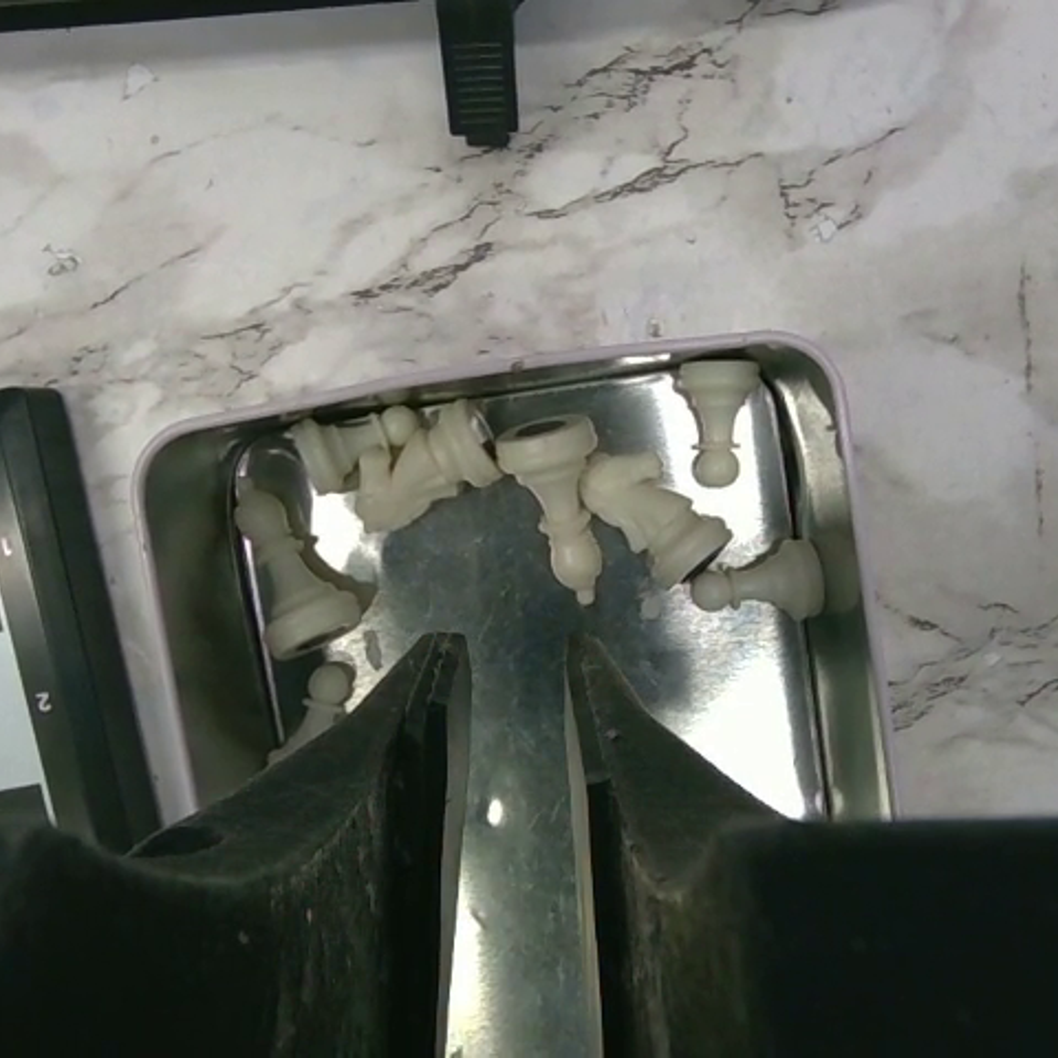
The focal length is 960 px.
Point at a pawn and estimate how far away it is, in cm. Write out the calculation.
Pixel: (629, 501)
Edge pixels: (594, 457), (704, 568)
Size in pixels = √((704 - 594)² + (568 - 457)²) = 156 px
True size ≈ 3.1 cm
Distance from the camera = focal length · true size / size in pixels = 960 · 3.1 / 156 = 19.1 cm
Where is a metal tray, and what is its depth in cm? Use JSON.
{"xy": [765, 688], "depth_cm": 20.0}
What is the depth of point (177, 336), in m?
0.199
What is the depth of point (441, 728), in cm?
11.8
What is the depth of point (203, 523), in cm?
18.1
